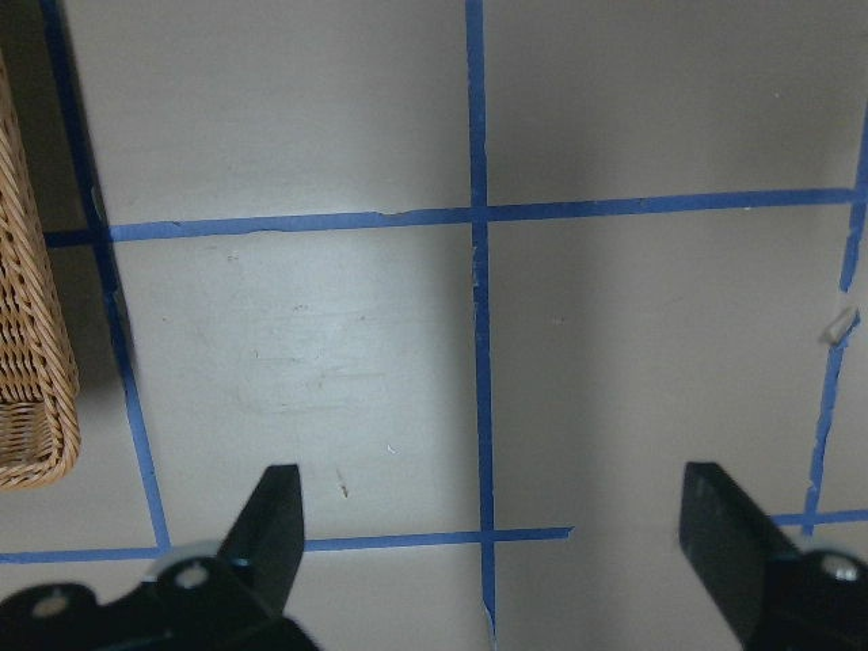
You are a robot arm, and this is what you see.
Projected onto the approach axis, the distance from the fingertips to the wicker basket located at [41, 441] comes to 205 mm.
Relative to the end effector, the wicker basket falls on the left.
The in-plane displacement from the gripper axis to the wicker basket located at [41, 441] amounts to 259 mm to the left and 77 mm down.
